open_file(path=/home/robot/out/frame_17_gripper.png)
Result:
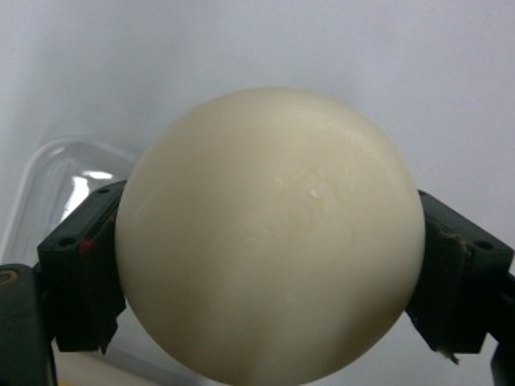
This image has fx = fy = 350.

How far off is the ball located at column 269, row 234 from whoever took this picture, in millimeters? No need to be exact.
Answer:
69 mm
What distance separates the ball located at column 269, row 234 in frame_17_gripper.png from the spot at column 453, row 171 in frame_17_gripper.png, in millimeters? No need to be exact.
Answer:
125 mm
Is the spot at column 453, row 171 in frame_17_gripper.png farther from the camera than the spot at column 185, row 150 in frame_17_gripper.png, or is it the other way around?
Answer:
the spot at column 453, row 171 in frame_17_gripper.png
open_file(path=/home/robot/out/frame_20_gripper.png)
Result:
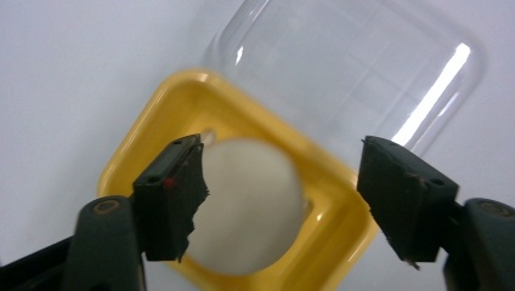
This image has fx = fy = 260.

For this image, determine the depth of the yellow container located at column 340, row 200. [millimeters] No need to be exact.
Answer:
159 mm
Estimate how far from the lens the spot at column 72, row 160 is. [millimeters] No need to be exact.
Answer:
176 mm
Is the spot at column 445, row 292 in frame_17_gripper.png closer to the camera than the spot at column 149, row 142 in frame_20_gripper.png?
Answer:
yes
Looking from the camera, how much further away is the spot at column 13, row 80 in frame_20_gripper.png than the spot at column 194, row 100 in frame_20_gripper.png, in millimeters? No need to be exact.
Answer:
28 mm
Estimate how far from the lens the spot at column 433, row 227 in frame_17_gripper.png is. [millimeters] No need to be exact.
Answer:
80 mm
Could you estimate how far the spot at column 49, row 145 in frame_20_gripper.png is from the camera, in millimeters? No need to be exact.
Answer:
177 mm
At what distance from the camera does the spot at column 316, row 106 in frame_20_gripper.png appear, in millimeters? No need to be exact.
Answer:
163 mm
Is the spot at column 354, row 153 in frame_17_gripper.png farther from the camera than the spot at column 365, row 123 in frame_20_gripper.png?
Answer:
no
